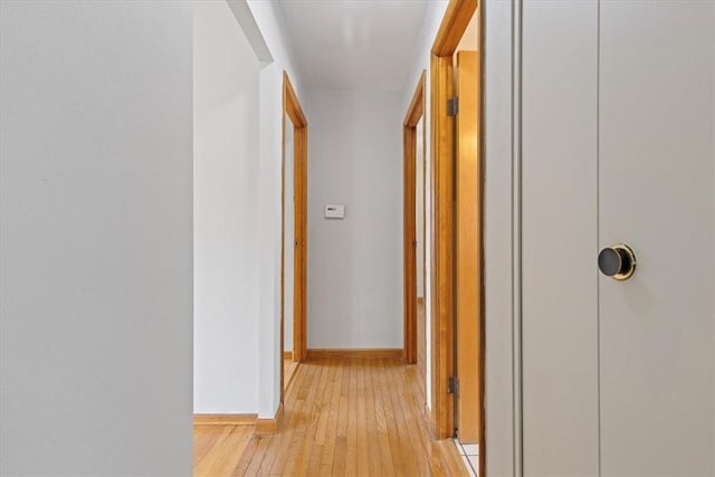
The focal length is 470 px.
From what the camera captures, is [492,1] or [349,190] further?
[349,190]

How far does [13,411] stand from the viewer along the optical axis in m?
0.63

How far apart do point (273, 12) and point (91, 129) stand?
6.92 ft

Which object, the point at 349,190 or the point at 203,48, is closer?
the point at 203,48

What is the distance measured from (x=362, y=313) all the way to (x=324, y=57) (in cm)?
221

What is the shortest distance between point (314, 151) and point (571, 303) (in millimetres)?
3505

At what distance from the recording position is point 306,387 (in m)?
3.44

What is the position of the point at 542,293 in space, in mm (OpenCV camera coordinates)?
(455, 135, 1149)

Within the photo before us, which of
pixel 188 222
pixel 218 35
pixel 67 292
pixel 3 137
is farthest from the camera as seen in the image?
pixel 218 35

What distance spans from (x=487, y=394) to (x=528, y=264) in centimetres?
54

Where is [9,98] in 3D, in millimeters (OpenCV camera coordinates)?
(-464, -186, 623)

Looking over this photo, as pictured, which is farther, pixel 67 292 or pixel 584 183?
pixel 584 183

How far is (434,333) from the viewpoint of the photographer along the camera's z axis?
257 cm

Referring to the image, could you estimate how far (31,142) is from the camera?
0.66m

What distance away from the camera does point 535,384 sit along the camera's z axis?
118 centimetres

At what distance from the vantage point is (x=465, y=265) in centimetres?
245

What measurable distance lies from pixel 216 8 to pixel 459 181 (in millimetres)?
1618

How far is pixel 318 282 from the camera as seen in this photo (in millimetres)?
4277

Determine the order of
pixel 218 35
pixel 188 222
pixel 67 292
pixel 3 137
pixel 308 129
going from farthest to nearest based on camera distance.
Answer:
1. pixel 308 129
2. pixel 218 35
3. pixel 188 222
4. pixel 67 292
5. pixel 3 137

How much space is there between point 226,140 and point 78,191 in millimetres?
1994

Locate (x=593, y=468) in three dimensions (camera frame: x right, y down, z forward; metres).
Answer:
(0.47, 0.46, 0.93)

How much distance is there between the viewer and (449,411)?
2486 millimetres

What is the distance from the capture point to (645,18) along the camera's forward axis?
0.76 metres
